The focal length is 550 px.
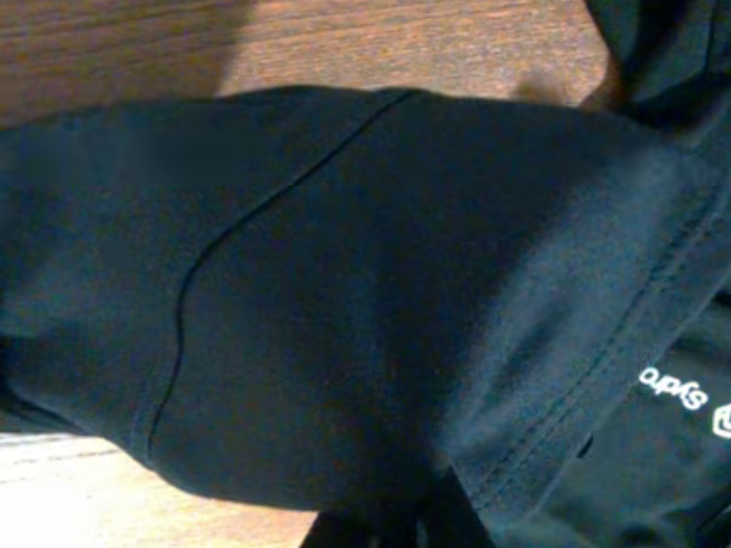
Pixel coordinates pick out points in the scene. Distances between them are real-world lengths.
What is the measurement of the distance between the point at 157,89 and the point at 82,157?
38mm

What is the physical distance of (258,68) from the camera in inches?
8.52

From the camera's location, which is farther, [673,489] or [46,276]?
[673,489]

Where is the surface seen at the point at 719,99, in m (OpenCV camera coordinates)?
(0.134, -0.066, 0.200)

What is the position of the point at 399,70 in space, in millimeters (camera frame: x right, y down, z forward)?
(14, -81, 218)

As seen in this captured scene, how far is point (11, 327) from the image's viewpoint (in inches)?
8.40

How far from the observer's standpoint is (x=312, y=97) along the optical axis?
0.701 ft

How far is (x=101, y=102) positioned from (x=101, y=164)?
27mm

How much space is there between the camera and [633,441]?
10.44 inches

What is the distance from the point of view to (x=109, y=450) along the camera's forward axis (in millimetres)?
260

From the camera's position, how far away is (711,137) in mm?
216

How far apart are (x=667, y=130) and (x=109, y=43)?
21.4 cm

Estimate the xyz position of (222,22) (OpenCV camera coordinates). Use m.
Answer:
(-0.054, -0.095, 0.211)

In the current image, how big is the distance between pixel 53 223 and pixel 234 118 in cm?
7.6

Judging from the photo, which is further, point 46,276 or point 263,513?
point 263,513

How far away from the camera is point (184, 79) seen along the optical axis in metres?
0.216

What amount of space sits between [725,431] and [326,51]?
0.255m

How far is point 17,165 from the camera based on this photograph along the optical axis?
213 mm

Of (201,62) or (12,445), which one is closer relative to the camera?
(201,62)

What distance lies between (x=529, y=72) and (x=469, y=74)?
0.025m

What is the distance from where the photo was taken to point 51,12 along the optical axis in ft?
0.684
